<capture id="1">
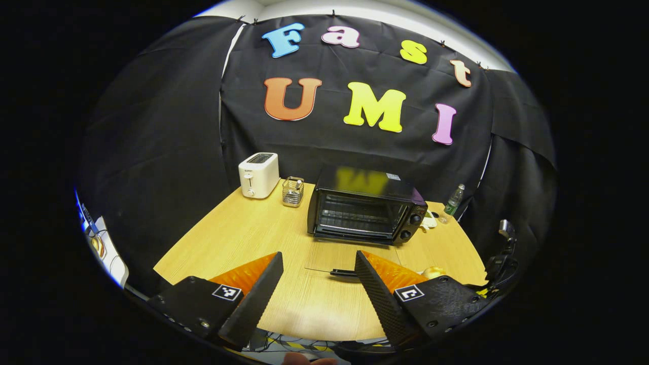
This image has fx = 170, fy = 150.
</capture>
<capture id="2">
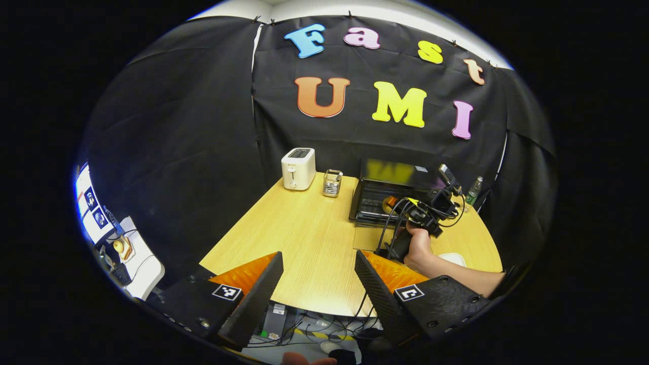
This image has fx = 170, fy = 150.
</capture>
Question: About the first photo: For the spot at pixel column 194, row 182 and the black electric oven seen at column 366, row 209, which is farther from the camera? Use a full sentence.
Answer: Of the spot at pixel column 194, row 182 and the black electric oven seen at column 366, row 209, the one with the larger depth is the spot at pixel column 194, row 182.

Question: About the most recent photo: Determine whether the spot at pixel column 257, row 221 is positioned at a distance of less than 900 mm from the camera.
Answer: yes

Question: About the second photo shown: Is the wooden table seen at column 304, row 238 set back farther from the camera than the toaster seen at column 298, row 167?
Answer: no

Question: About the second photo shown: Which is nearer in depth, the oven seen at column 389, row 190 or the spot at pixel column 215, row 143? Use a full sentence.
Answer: Comparing how far the oven seen at column 389, row 190 and the spot at pixel column 215, row 143 are from the camera, the nearer is the oven seen at column 389, row 190.

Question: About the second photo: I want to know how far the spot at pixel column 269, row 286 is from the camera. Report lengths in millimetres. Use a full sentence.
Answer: The estimated depth of the spot at pixel column 269, row 286 from the camera is 95 mm.

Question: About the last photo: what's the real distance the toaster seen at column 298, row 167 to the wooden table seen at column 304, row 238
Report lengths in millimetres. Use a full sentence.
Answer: The Euclidean distance from the toaster seen at column 298, row 167 to the wooden table seen at column 304, row 238 measures 335 mm.

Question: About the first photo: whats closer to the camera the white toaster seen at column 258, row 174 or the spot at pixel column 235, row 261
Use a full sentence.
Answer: Comparing the white toaster seen at column 258, row 174 and the spot at pixel column 235, row 261, the smaller distance from the camera belongs to the spot at pixel column 235, row 261.

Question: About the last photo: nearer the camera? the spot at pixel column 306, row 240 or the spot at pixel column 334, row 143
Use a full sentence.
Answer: Checking the spot at pixel column 306, row 240 against the spot at pixel column 334, row 143, the one with less depth is the spot at pixel column 306, row 240.

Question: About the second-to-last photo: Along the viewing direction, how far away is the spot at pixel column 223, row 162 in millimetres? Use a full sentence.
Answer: From the lens, the spot at pixel column 223, row 162 is about 834 mm away.

